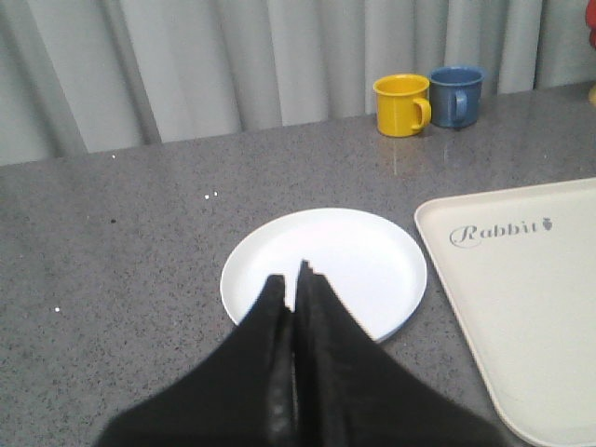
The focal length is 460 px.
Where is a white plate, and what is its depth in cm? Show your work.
Location: (371, 261)
Edge pixels: (228, 258), (426, 282)
Apparent span = sqrt((426 - 228)**2 + (282 - 258)**2) = 199 px
True span ~ 18.4 cm
Depth = focal length * true span / apparent span = 460 * 18.4 / 199 = 42.5 cm
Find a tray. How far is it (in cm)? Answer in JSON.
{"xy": [512, 253], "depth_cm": 41.8}
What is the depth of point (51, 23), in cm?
61.0
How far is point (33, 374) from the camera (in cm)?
38.3
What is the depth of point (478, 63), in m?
0.692
